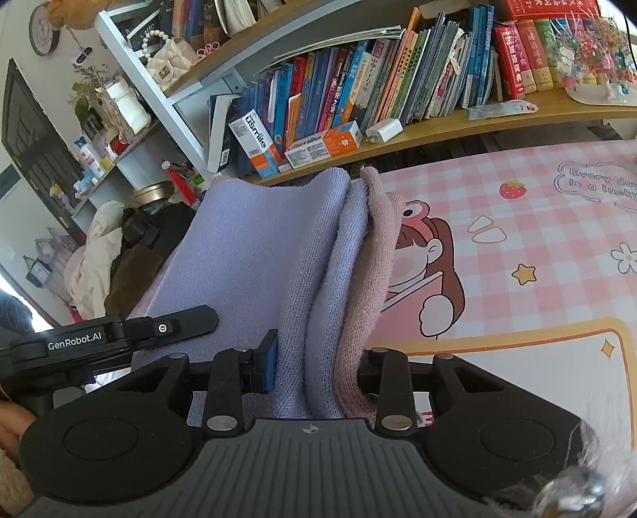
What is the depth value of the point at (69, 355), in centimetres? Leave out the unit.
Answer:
10.2
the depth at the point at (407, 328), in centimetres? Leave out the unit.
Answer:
25.3
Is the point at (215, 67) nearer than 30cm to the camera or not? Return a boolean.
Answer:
False
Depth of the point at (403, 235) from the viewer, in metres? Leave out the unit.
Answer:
0.342
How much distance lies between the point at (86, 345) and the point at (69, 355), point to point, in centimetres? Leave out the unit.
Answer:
1.1
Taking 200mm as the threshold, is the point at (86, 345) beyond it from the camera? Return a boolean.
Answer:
False
